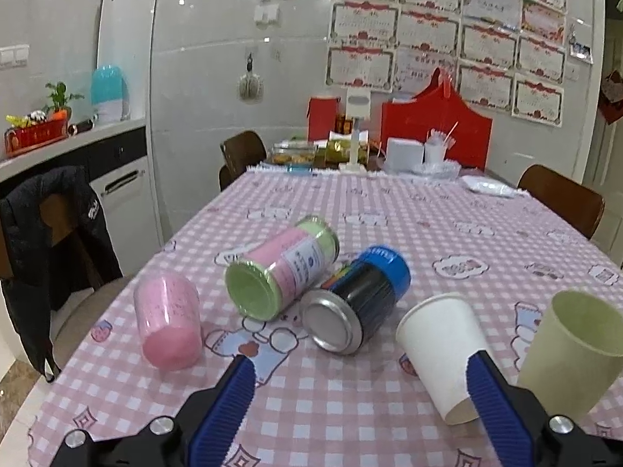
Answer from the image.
I want a half-size crop that includes the white paper cup located at (438, 334). Which half do I discard, left or right?
Left
If a divider is placed between the pink cup located at (167, 300) and the green cup located at (570, 353), on which side of it in the image does the green cup located at (570, 353) end up, right or left?
Right
With x increasing rightward in the image, would sorting the list [the green cup located at (570, 353), the pink cup located at (167, 300)] by ascending x leave it unchanged?
No
